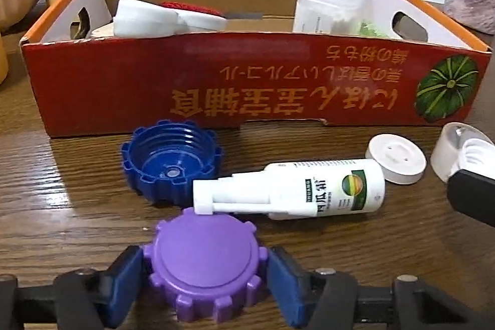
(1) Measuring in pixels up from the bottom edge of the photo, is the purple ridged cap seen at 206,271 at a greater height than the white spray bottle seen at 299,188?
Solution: no
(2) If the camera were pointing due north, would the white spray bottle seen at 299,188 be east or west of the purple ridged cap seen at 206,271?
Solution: east
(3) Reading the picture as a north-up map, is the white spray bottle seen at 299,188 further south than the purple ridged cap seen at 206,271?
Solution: no
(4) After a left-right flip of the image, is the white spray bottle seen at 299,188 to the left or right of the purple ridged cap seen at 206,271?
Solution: left
